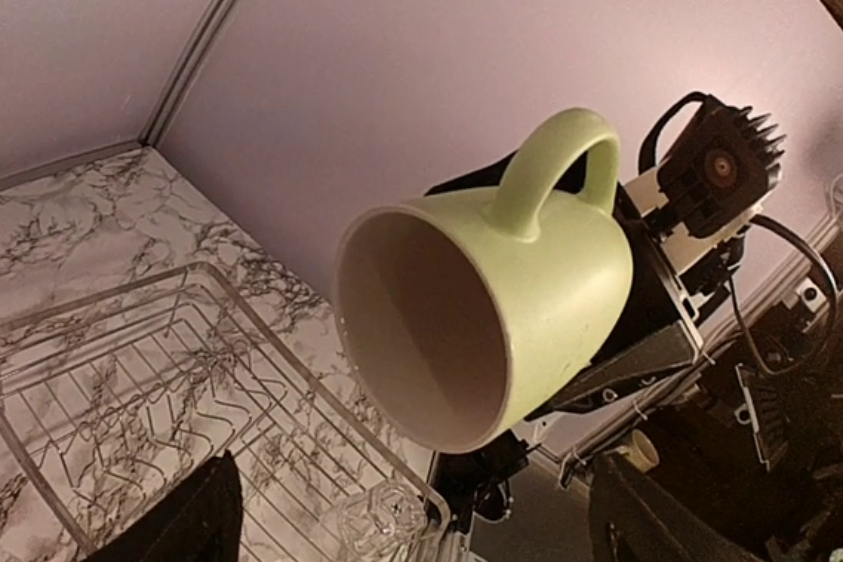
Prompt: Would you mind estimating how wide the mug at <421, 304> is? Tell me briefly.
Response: Around 6.5 centimetres, I'd say.

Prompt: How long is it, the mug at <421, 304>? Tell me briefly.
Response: It's 10.7 centimetres long.

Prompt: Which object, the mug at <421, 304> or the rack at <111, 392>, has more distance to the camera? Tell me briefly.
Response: The rack, I'd say.

